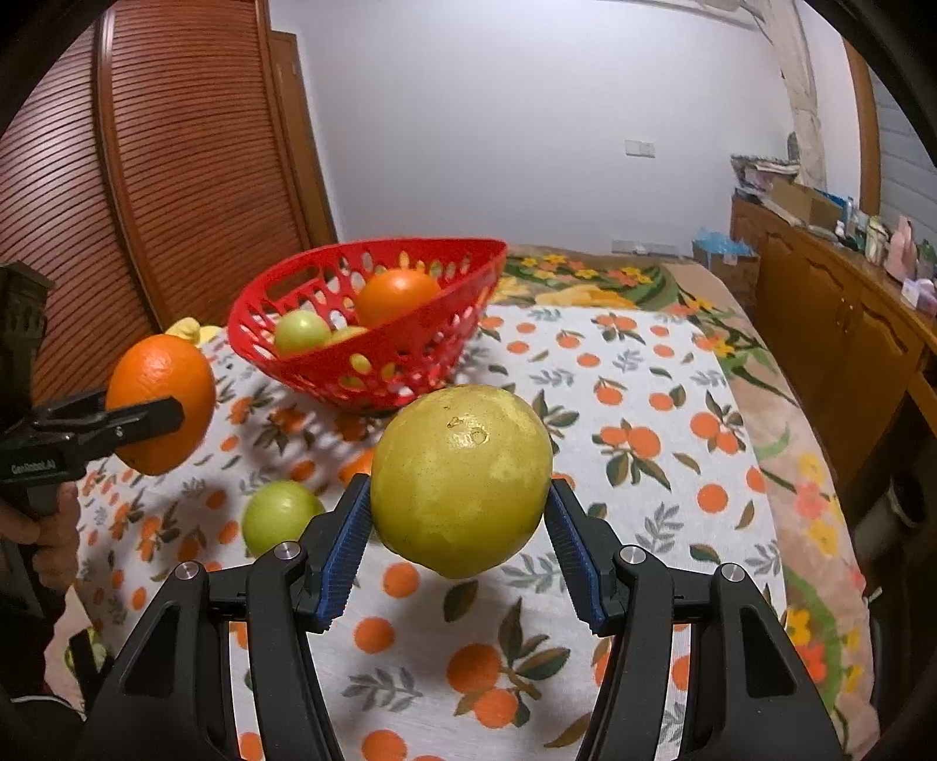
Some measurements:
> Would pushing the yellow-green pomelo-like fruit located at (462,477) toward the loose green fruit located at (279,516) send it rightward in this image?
No
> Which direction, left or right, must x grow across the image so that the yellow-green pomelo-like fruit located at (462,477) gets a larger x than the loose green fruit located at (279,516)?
Right
